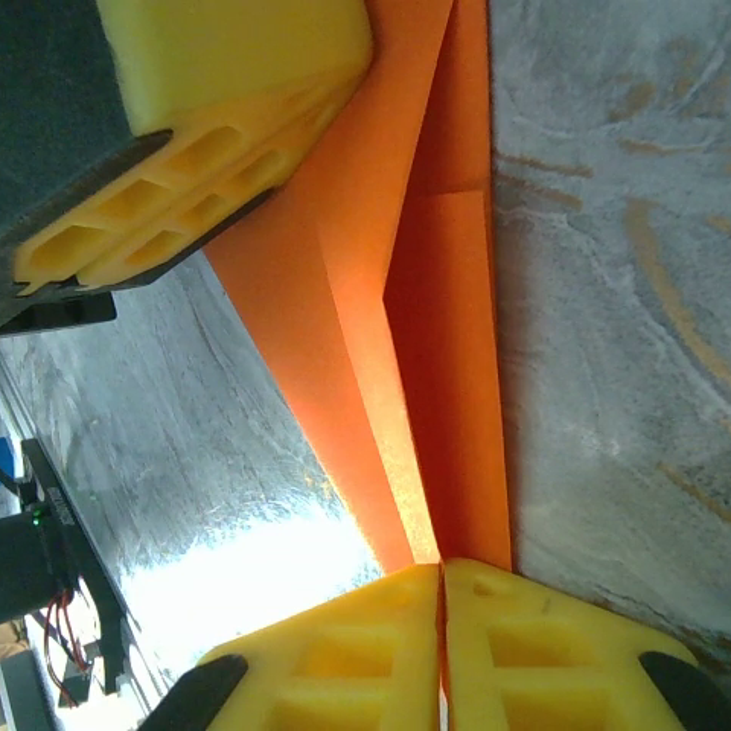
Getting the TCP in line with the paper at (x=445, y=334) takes 0 millimetres left and 38 millimetres up.
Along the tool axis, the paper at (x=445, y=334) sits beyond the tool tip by 13 millimetres.
